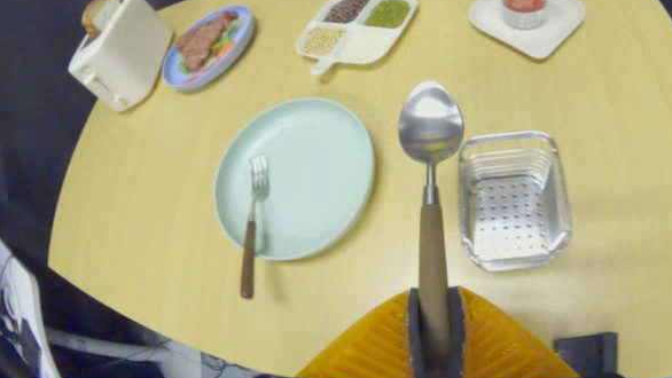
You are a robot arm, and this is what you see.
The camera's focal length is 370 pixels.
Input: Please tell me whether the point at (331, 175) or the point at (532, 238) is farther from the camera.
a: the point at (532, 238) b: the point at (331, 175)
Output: b
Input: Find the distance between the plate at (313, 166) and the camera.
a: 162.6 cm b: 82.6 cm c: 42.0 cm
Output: c
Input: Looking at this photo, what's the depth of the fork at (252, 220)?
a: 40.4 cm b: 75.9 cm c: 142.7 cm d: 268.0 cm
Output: a
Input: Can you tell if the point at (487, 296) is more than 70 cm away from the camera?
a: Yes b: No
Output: b
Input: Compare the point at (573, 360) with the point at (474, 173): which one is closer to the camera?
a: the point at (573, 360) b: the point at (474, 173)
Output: a
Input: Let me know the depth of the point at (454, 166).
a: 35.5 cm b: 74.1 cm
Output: a
